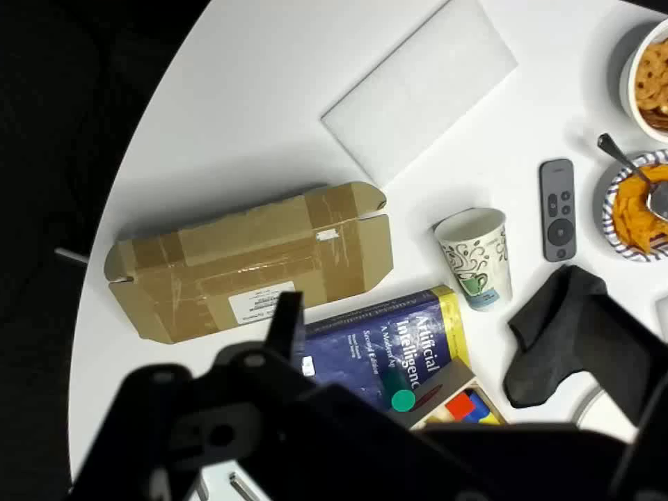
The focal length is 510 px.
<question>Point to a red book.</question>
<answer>not in frame</answer>
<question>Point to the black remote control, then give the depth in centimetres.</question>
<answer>[559, 209], 69.0 cm</answer>
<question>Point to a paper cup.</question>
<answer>[477, 265]</answer>
